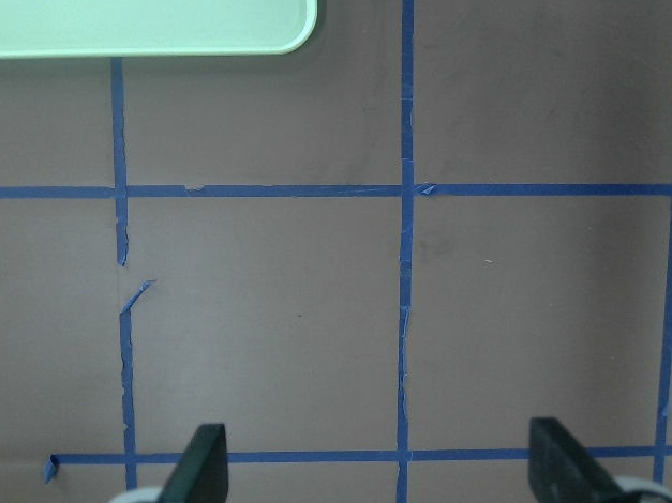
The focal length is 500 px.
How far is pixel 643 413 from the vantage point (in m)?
0.46

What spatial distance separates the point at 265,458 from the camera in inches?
17.86

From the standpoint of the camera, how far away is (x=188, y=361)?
0.44 metres

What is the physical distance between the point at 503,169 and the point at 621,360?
207mm

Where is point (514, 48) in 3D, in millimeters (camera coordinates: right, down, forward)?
(151, -172, 420)

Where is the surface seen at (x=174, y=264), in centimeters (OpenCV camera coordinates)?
(-14.0, 1.2, 43.0)

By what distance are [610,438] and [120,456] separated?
45.0 centimetres

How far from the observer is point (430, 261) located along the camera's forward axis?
0.44 meters

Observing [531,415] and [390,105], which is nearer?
[390,105]

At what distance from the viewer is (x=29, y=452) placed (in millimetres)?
443

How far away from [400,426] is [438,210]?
19.9 cm

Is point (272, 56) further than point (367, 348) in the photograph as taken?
No

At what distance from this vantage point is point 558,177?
433 mm

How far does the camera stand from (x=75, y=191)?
0.42m

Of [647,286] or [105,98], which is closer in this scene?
[105,98]

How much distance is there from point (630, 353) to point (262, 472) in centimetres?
35.3

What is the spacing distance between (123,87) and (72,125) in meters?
0.05

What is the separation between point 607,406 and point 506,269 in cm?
16.2

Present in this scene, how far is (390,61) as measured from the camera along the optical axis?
1.373 feet

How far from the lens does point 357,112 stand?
422 mm

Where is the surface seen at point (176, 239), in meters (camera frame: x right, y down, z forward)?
(-0.137, -0.011, 0.428)
